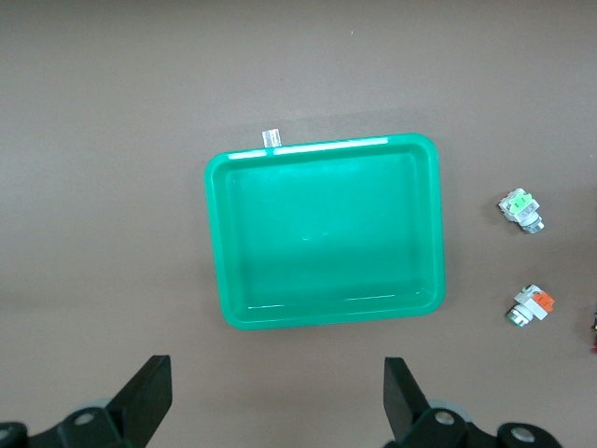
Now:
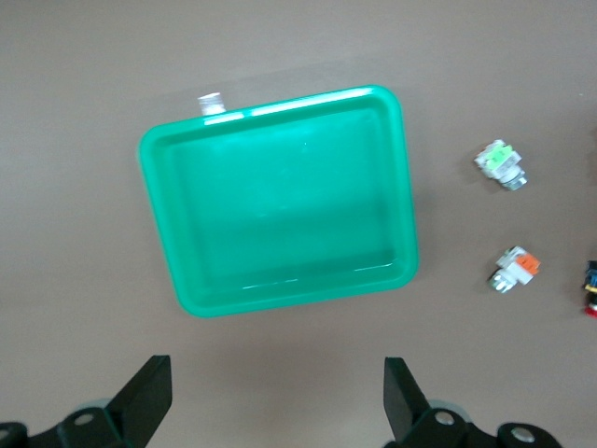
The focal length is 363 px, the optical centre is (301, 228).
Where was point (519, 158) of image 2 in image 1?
[537, 205]
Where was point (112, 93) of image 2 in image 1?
[184, 122]
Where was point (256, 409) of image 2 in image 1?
[280, 425]
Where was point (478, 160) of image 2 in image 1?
[501, 204]
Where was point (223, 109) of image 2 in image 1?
[280, 144]
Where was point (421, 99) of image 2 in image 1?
[454, 148]
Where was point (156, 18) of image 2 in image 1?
[231, 63]
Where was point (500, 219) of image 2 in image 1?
[519, 259]
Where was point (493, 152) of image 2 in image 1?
[516, 199]
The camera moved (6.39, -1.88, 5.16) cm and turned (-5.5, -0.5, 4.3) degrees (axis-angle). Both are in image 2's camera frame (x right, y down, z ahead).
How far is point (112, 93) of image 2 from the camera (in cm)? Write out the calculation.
Same point in image 1: (184, 122)
Lens distortion: small
With the camera's turn undone = (184, 122) rotated by (5.5, 0.5, -4.3) degrees = (175, 93)
Disparity in x = 175 - 112 = 63 px
Pixels from centre = 175 - 301 = -126 px
Depth = (focal length × move right - pixels from centre × move ahead) / disparity = (363 × 6.39 - (-126) × 5.16) / 63 = (2319.57 - (-650.16)) / 63 = 2969.73 / 63 = 47.1 cm
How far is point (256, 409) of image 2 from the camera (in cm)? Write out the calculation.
Same point in image 1: (280, 425)
Lens distortion: small
With the camera's turn undone = (280, 425) rotated by (5.5, 0.5, -4.3) degrees = (297, 383)
Disparity in x = 297 - 256 = 41 px
Pixels from centre = 297 - 301 = -4 px
Depth = (focal length × move right - pixels from centre × move ahead) / disparity = (363 × 6.39 - (-4) × 5.16) / 41 = (2319.57 - (-20.64)) / 41 = 2340.21 / 41 = 57.1 cm
